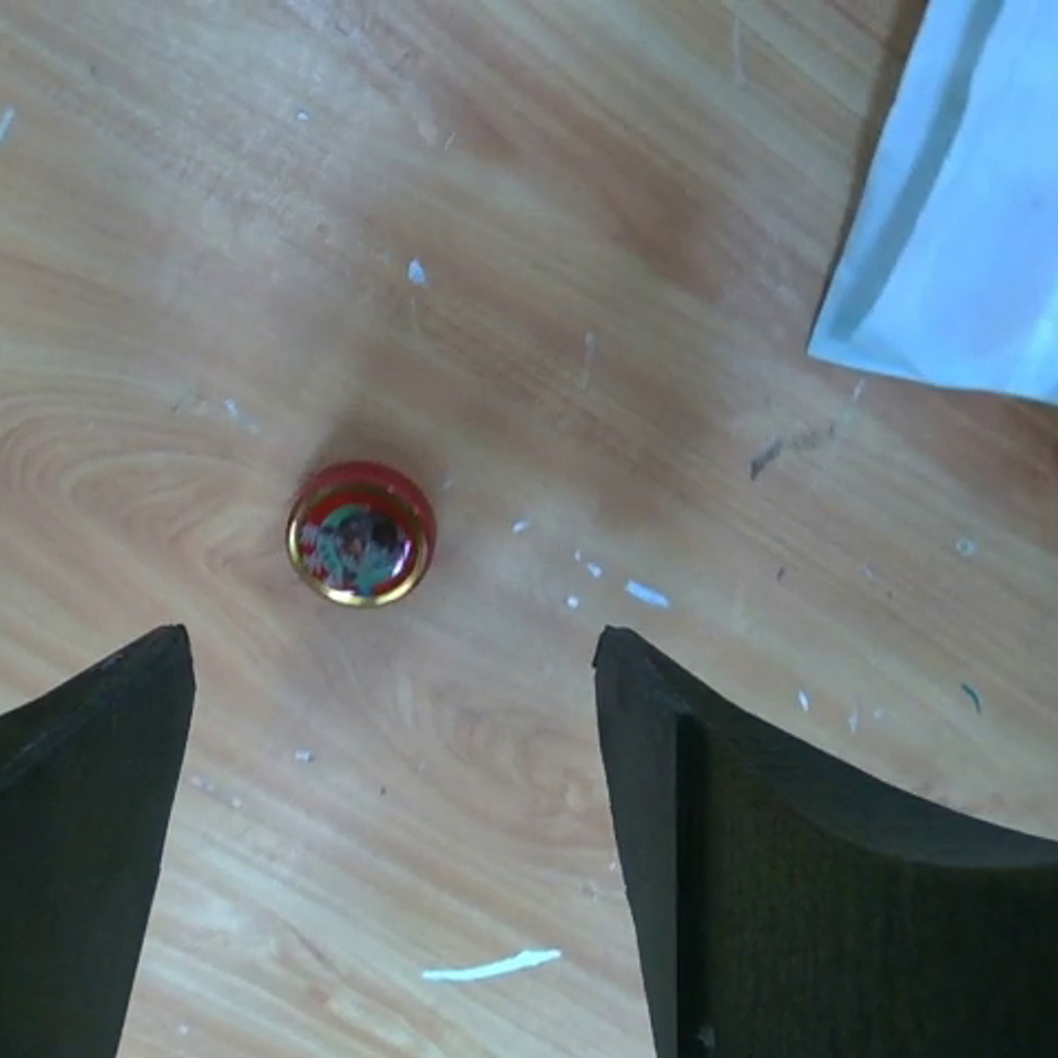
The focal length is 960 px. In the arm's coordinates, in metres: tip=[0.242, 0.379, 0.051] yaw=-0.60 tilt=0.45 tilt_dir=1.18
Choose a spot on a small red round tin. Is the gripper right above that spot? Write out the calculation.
Small red round tin: pixel (364, 530)
Spot straight below the gripper: (407, 592)
Offset right in the image ≈ -0.007 m
Offset up in the image ≈ 0.012 m
Image right, in the arm's axes = (cos(yaw), sin(yaw)) = (cos(-0.60), sin(-0.60)) = (0.825, -0.565)
Image up, in the arm's axes = (-sin(yaw), cos(yaw)) = (0.565, 0.825)
Move = offset right · image right + offset up · image up = -0.007 · (0.825, -0.565) + 0.012 · (0.565, 0.825) = (0.001, 0.014) m
Target = tip + move = (0.242, 0.379) + (0.001, 0.014) = (0.243, 0.393) m
Distance to move = √(0.001² + 0.014²) = 0.014 m
Lined up (within 0.02 m)? 0.014 < 0.02, so yes
